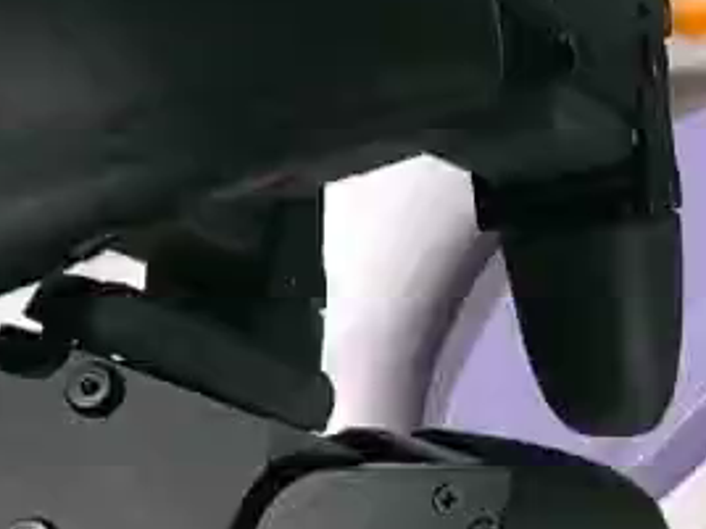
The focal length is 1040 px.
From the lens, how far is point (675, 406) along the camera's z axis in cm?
41.7

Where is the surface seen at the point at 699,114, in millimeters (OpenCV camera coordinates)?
(99, -43, 292)

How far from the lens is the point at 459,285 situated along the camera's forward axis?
0.309 m

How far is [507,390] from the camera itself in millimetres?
334

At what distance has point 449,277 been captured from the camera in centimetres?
30.5

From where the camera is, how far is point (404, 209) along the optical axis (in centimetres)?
27.9

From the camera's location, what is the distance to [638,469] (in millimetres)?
422

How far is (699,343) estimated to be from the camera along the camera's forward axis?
1.308 feet

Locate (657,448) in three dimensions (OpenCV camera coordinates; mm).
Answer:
(128, 78, 423)

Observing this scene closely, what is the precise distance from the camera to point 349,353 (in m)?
0.297

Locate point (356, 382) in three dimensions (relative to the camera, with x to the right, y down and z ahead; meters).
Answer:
(0.002, 0.035, 0.306)

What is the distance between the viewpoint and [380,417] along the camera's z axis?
321mm
